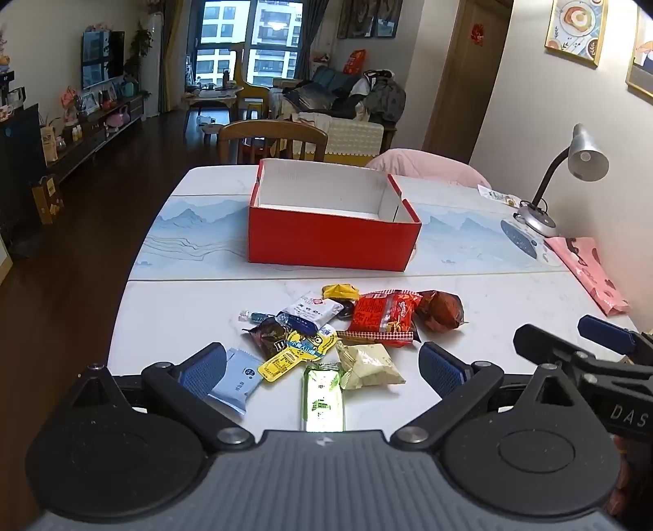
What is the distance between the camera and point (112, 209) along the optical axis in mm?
1859

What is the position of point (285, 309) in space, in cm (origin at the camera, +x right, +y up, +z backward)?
(-5.2, -5.2, -42.3)

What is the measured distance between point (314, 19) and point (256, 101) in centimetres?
171.1

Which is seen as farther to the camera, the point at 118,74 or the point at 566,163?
the point at 118,74

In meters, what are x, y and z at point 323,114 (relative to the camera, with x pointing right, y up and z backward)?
(0.003, 1.171, -2.059)

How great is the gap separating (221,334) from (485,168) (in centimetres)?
150.1

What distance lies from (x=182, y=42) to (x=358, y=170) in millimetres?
4979

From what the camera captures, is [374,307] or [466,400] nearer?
[466,400]

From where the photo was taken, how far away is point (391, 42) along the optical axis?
2148mm

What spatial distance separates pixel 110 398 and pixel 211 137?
370.4 cm

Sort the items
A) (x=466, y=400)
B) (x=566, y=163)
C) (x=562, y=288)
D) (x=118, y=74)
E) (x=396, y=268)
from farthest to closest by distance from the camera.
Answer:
(x=118, y=74), (x=566, y=163), (x=562, y=288), (x=396, y=268), (x=466, y=400)

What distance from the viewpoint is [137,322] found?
378 millimetres

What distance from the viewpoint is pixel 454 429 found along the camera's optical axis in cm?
6.2

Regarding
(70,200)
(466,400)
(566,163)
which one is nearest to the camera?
(466,400)

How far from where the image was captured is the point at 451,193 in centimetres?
91.7

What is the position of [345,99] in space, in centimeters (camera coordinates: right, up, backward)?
(20.1, 154.9, -242.6)

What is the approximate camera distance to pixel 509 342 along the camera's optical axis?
0.455 metres

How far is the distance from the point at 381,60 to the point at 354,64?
556mm

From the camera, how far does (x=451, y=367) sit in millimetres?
101

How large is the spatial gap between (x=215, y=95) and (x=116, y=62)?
1.632m

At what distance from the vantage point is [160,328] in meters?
0.380

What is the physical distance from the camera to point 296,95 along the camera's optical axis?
2.568m

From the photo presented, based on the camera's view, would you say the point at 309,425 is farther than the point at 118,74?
No
